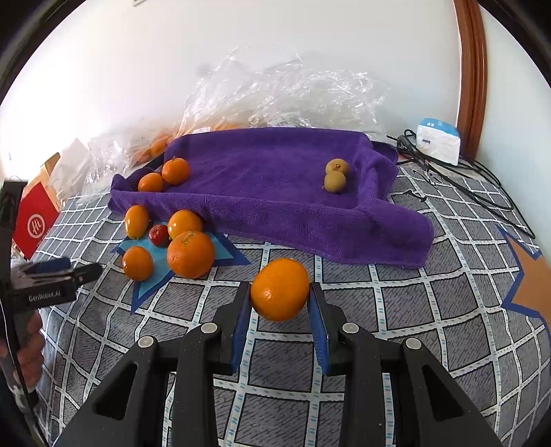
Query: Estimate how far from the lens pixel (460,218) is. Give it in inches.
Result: About 6.9 inches from the camera.
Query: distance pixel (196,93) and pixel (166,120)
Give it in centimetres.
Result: Just about 15.0 centimetres.
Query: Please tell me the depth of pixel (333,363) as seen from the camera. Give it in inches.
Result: It's 2.4 inches away.
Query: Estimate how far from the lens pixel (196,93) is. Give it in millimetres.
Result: 368 millimetres.
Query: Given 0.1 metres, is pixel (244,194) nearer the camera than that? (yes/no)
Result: No.
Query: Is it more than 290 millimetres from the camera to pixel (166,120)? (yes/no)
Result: Yes.
